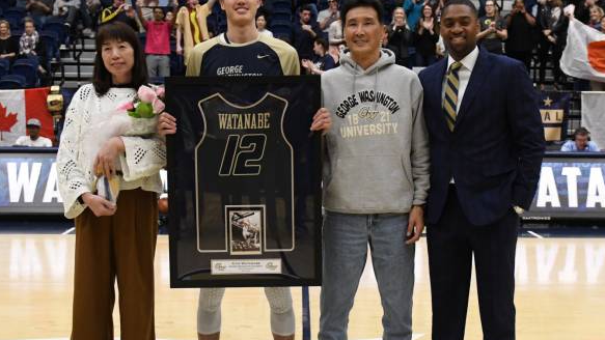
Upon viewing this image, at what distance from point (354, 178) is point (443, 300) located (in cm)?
70

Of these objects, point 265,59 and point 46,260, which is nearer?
point 265,59

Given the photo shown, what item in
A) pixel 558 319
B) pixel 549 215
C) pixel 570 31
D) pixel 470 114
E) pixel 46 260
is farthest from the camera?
pixel 570 31

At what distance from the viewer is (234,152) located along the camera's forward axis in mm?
4437

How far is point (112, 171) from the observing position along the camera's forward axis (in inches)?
170

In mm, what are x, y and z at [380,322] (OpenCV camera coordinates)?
(526, 1033, 6448)

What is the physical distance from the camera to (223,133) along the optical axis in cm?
442

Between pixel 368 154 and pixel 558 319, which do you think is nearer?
pixel 368 154

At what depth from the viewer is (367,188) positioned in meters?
4.39

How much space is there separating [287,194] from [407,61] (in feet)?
33.1

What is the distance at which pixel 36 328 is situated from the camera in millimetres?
6246

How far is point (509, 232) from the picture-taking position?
4308mm

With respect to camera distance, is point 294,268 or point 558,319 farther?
point 558,319

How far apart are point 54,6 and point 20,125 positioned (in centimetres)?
454

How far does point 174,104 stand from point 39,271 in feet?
13.8

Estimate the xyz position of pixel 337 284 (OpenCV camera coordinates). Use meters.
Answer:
(0.17, 0.54, 4.53)

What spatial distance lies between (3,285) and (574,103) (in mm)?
8783

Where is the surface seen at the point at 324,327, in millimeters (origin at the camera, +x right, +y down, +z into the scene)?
(104, 751, 4565)

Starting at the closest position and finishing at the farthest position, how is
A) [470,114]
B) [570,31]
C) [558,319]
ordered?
[470,114] → [558,319] → [570,31]

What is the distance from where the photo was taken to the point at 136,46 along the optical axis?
4539 mm

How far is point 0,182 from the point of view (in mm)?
10641

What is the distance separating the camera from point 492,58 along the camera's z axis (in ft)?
14.2

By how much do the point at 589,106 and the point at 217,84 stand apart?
9910 millimetres
